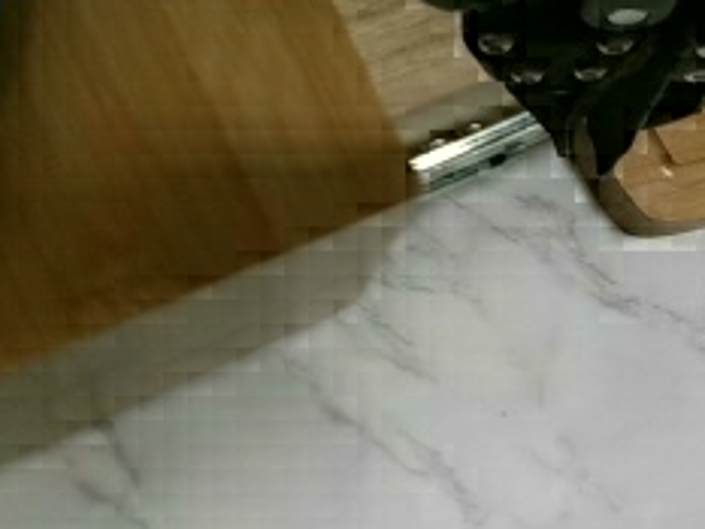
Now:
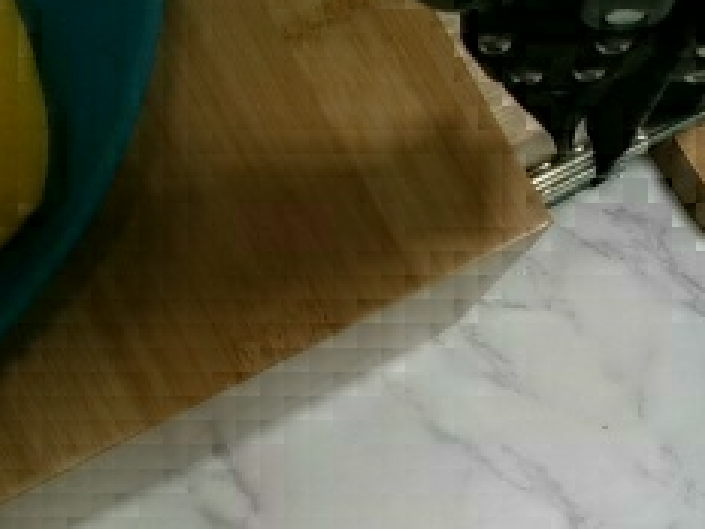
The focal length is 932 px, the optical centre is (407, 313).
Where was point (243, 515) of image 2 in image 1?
[122, 490]
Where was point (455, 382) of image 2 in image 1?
[352, 361]
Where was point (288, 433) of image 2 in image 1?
[175, 406]
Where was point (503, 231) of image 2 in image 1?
[373, 198]
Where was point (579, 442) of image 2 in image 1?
[476, 428]
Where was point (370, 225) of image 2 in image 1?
[232, 183]
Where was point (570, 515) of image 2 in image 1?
[462, 501]
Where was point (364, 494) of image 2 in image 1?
[251, 471]
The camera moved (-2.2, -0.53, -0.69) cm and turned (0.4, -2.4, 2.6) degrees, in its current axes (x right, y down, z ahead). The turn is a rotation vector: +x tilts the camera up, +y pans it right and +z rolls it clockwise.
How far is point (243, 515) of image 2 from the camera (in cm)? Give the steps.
Match in image 1: (122, 490)
Lens distortion: small
Corrected for the turn = (122, 490) rotated by (-0.4, 2.4, -2.6) degrees = (172, 506)
Parallax in x = 172 − 243 = -71 px
Pixels from centre = 172 − 407 = -235 px
Depth = (focal length × move right − pixels from centre × move ahead) ÷ parallax = (932 × (-2.2) − (-235) × (-0.69)) ÷ (-71) = (-2050.4 − 162.15) ÷ (-71) = -2212.55 ÷ (-71) = 31.2 cm
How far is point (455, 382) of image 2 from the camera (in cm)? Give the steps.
Match in image 1: (352, 361)
Lens distortion: small
Corrected for the turn = (352, 361) rotated by (-0.4, 2.4, -2.6) degrees = (393, 369)
Parallax in x = 393 − 455 = -62 px
Pixels from centre = 393 − 407 = -14 px
Depth = (focal length × move right − pixels from centre × move ahead) ÷ parallax = (932 × (-2.2) − (-14) × (-0.69)) ÷ (-62) = (-2050.4 − 9.66) ÷ (-62) = -2060.06 ÷ (-62) = 33.2 cm
